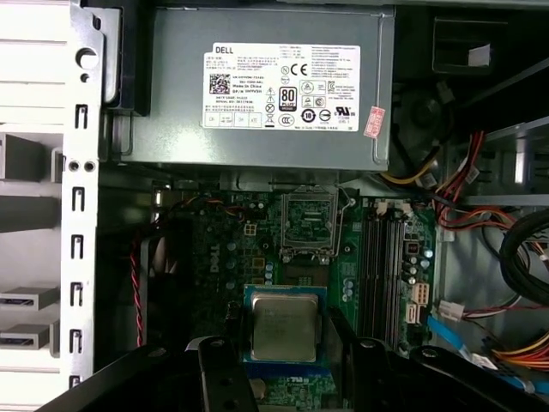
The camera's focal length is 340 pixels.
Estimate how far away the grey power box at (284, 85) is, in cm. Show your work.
Physical size ≈ 11.8 cm
Endpoints: (153, 81), (390, 89)
Size in pixels = √((390 − 153)² + (89 − 81)²) = 237 px
Distance = focal length × physical size / size in pixels = 340 × 11.8 / 237 = 16.9 cm
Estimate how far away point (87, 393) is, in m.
0.078
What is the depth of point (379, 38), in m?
0.167
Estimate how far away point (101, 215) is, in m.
0.160
